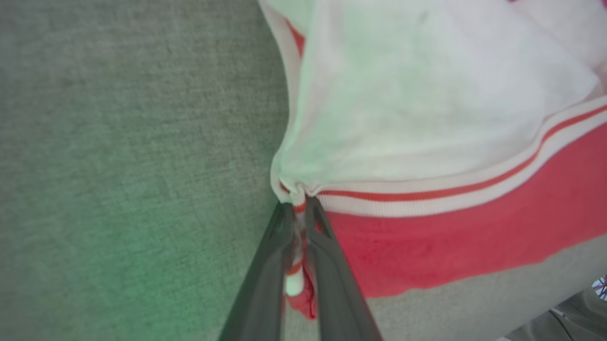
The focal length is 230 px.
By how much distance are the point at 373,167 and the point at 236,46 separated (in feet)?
0.20

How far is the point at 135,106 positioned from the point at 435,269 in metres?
0.14

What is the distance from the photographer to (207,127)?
0.07m

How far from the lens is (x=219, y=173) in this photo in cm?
7.2

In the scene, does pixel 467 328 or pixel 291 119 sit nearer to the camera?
pixel 291 119

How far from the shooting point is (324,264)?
0.07m

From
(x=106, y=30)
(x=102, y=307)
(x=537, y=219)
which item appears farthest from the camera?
(x=537, y=219)

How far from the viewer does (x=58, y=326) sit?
76mm

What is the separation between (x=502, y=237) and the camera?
0.12 metres

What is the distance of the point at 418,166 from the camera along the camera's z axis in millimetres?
90

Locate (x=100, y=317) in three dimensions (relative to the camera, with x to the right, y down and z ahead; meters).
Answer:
(-0.073, 0.056, 0.078)

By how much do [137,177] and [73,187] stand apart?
0.059 ft

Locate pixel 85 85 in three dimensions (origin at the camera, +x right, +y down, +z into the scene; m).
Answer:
(-0.056, -0.020, 0.057)

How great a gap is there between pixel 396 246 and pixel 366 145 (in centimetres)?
5.0

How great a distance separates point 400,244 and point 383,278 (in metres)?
0.02

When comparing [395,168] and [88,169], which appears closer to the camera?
[88,169]

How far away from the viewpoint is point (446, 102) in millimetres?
81

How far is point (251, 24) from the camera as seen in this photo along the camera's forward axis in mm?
62

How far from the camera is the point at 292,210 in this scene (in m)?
0.08

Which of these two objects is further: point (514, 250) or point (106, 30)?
point (514, 250)

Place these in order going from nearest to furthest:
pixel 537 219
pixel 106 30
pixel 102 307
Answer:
pixel 106 30 < pixel 102 307 < pixel 537 219

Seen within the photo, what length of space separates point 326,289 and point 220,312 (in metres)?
0.06

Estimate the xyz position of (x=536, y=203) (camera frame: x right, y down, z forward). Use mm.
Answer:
(124, 22, 117)
